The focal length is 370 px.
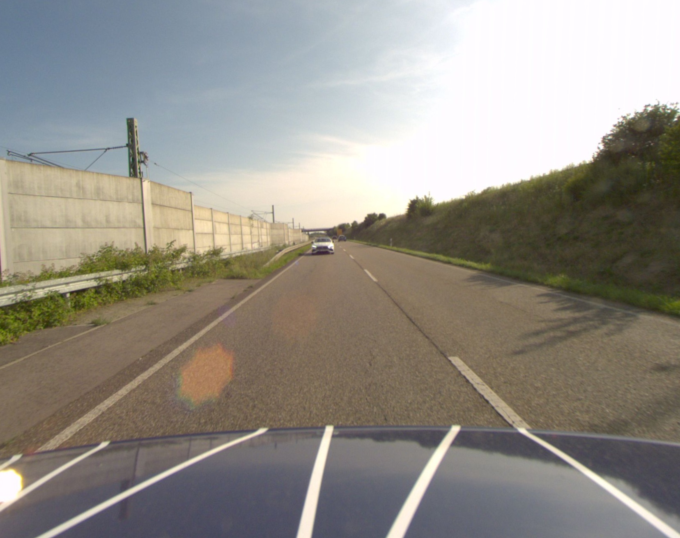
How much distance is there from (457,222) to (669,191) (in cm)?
2040

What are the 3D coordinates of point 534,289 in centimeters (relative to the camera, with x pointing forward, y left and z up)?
(925, -468, -45)

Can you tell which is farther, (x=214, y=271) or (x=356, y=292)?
(x=214, y=271)

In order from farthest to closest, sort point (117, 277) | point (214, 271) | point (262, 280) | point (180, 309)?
point (214, 271), point (262, 280), point (117, 277), point (180, 309)

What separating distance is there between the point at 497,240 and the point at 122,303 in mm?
18064

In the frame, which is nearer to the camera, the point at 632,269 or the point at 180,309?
the point at 180,309

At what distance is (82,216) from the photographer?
12.4 metres

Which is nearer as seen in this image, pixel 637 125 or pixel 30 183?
pixel 30 183

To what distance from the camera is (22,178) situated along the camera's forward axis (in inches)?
423

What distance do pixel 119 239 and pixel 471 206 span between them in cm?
2774

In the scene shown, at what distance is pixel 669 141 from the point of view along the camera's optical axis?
1259 cm

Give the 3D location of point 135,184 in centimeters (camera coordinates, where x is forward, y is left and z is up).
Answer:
(1438, 813, 336)

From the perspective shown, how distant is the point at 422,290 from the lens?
391 inches

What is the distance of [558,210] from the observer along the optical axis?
17.8 meters

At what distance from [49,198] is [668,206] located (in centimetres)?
1948

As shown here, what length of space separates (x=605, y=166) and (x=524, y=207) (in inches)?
217

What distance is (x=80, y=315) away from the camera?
7.89 m

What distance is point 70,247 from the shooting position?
1208 centimetres

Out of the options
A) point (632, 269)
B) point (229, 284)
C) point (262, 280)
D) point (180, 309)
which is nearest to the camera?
point (180, 309)

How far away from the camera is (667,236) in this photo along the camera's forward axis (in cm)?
1072

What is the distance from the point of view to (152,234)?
50.0 ft

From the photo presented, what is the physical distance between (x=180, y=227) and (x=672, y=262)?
60.6 ft

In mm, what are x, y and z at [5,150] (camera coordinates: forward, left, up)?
(15927, 14976, 5311)
